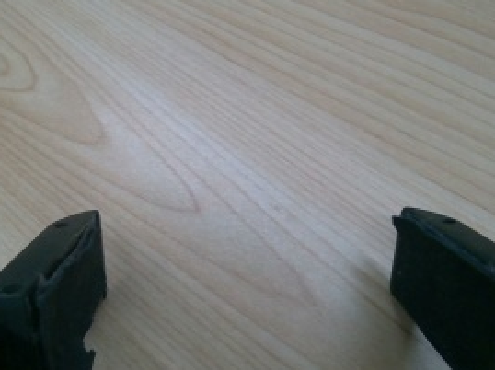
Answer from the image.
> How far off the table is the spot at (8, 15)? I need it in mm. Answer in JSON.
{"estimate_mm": 0}
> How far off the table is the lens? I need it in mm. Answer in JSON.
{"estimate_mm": 107}
